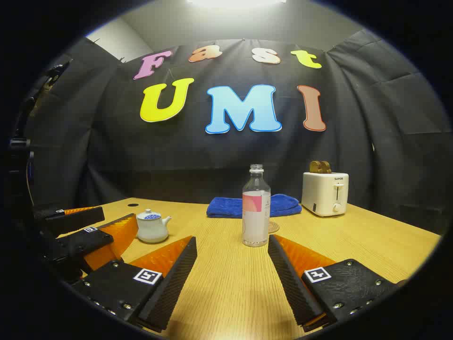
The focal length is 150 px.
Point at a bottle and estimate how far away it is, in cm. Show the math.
Location: (256, 189)
Endpoints: (242, 205), (270, 205)
Span in pixels = 270 - 242 = 28 px
Physical span ≈ 5.4 cm
Depth = focal length * physical span / span in pixels = 150 * 5.4 / 28 = 28.9 cm
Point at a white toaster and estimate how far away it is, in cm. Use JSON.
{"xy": [325, 185], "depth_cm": 41.5}
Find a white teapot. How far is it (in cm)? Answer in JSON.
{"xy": [153, 233], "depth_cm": 27.2}
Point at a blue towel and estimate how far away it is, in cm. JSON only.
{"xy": [224, 208], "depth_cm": 51.6}
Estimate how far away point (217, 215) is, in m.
0.49
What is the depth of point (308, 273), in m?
0.06
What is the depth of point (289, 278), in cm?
7.2
